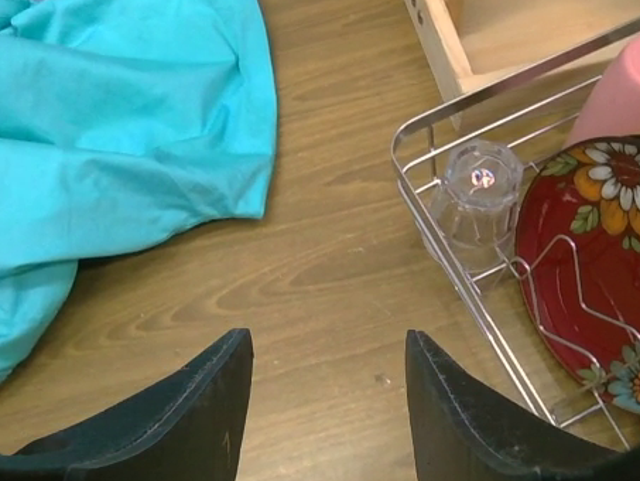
Query: From where this photo was taken, how far away is point [88, 470]?
Result: Around 2.3 inches.
Query: How much larger is the depth of point [611, 198] than that of point [178, 385]?
Result: It's 7.7 inches farther away.
Query: please estimate depth for point [380, 282]
Result: Somewhere near 16.2 inches.
Query: From where this photo was taken, how far away is point [328, 378]?
Result: 15.1 inches from the camera.
Query: Tell me how far into the scene point [116, 418] sits, measured from the camera.
Result: Depth: 3.5 inches.
Query: Work out how far point [587, 392] is from the camera's viewpoint.
Result: The depth is 13.9 inches.
Query: I want to know how far point [611, 198] is from point [178, 385].
Result: Approximately 10.9 inches.
